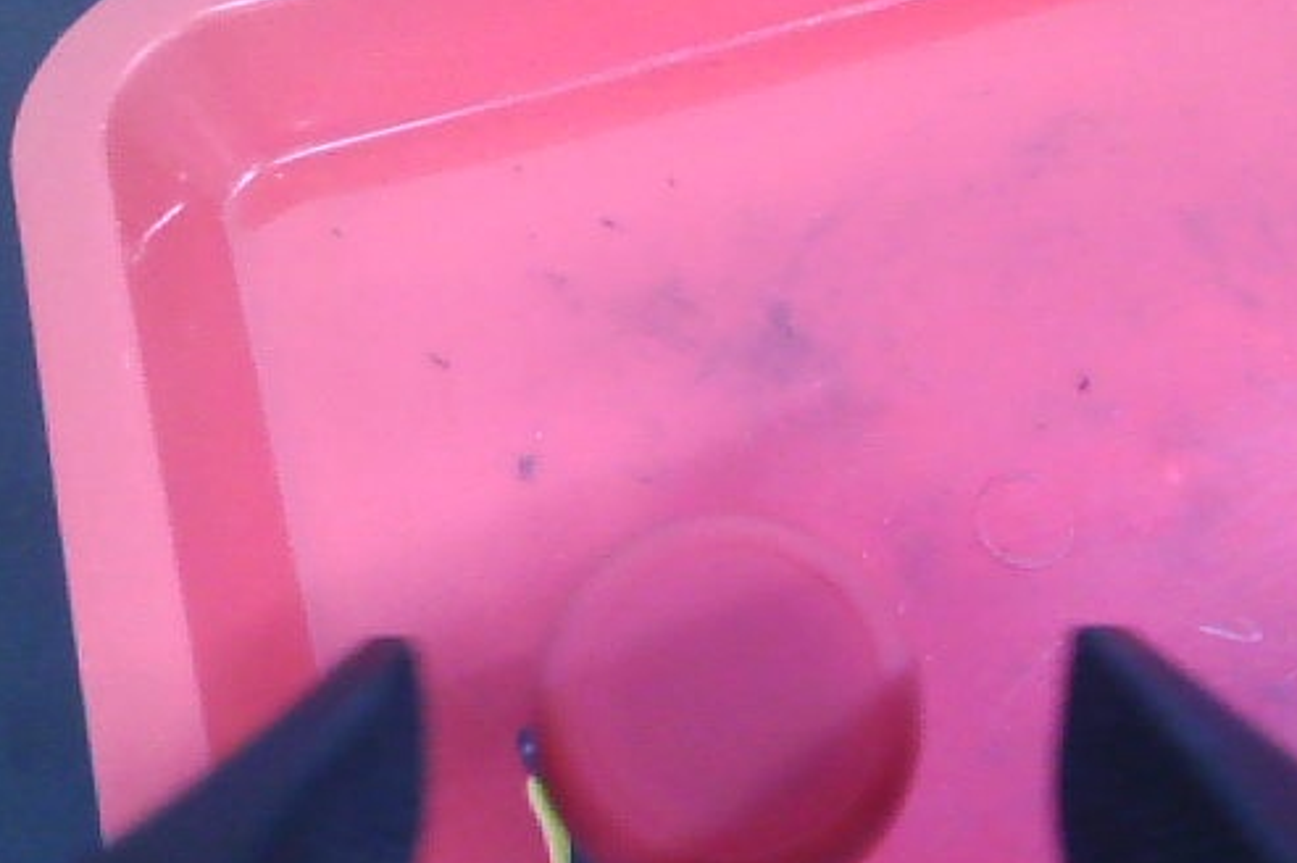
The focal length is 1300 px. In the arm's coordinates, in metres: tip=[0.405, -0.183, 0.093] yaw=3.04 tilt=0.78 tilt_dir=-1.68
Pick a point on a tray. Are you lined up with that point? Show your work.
Tray: pixel (1069, 217)
Spot straight below the gripper: (749, 740)
Error right in the picture ≈ 0.063 m
Error up in the picture ≈ 0.109 m
Picture right, in the arm's axes = (cos(yaw), sin(yaw)) = (cos(3.04), sin(3.04)) = (-0.995, 0.101)
Picture up, in the arm's axes = (-sin(yaw), cos(yaw)) = (-0.101, -0.995)
Move = error right × picture right + error up × picture up = 0.063 × (-0.995, 0.101) + 0.109 × (-0.101, -0.995) = (-0.074, -0.102) m
New position = tip + move = (0.405, -0.183) + (-0.074, -0.102) = (0.331, -0.285) m
Length of the move = √((-0.074)² + (-0.102)²) = 0.126 m
Lined up (within 0.02 m)? 0.126 ≥ 0.02, so no
